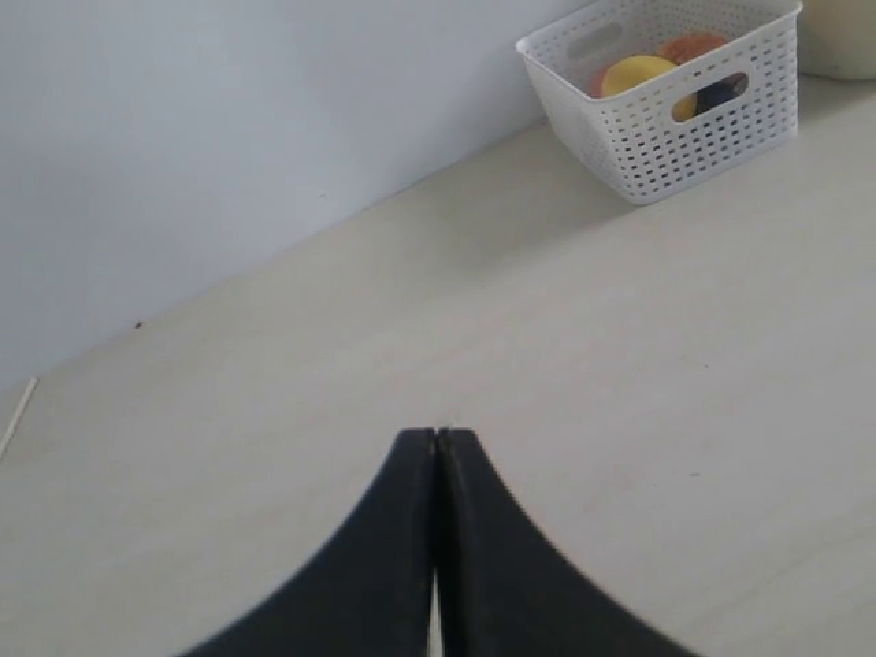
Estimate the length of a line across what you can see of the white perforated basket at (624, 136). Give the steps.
Real size ~ 20.5 cm
Edge pixels: (556, 132), (796, 25)
Apparent size = sqrt((796 - 556)**2 + (132 - 25)**2) = 263 px
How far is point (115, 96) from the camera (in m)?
0.580
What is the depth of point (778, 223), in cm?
41.0
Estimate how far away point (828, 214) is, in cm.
39.8
